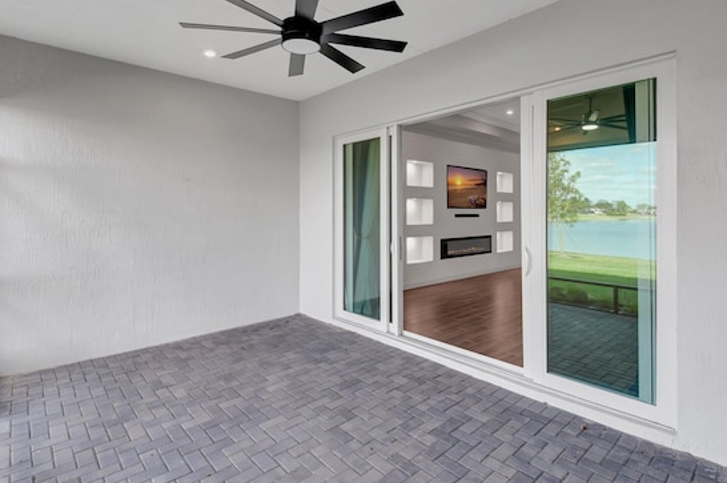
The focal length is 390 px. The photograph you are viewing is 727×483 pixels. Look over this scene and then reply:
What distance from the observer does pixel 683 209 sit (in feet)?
7.68

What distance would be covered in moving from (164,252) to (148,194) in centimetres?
66

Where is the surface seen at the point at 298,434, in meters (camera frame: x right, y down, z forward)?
(-0.43, 1.30, 2.69)

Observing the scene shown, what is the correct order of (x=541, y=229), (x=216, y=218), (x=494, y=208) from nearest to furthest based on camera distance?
(x=541, y=229)
(x=216, y=218)
(x=494, y=208)

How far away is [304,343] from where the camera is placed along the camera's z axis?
4.49 metres

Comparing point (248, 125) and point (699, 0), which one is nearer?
point (699, 0)

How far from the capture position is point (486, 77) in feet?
11.0

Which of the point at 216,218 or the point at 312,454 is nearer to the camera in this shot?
the point at 312,454

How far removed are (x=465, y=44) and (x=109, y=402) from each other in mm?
4245

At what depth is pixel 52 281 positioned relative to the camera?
3927mm

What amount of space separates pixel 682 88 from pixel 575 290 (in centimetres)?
149

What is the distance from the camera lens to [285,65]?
4226mm

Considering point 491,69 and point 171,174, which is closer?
point 491,69

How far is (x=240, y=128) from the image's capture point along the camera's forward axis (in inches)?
200

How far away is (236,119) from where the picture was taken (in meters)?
5.04

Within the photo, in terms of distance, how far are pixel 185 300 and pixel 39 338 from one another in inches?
52.1

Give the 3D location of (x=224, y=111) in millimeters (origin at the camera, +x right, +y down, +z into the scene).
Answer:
(-1727, -1632, 4942)

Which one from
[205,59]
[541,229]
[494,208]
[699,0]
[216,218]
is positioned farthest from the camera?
[494,208]

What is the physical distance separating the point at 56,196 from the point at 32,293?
0.94 meters

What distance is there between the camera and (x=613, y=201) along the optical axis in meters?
2.70

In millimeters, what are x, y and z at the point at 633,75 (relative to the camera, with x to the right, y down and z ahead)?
(1802, -1111, 2532)

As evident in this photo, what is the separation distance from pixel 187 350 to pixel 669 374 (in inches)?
170

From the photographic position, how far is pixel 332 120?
509 centimetres
